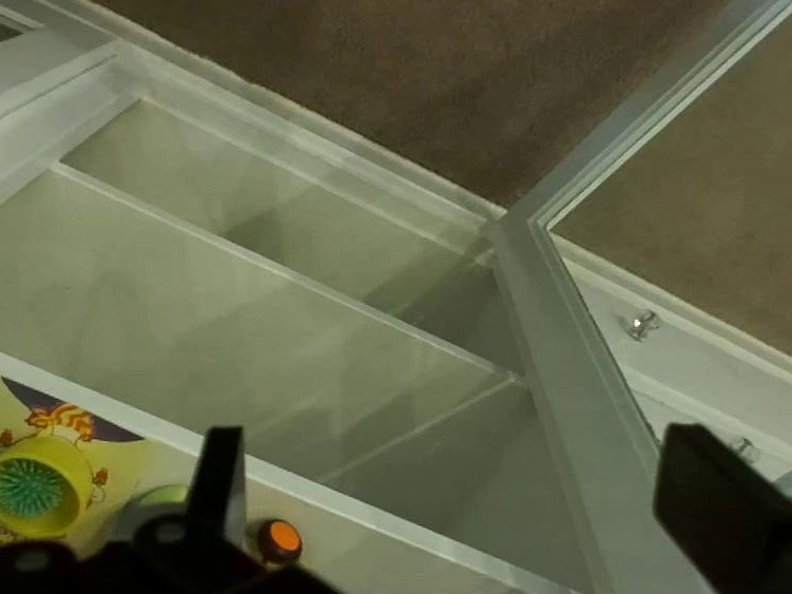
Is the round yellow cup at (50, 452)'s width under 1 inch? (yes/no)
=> No.
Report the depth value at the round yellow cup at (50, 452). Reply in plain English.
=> Depth: 16.9 inches.
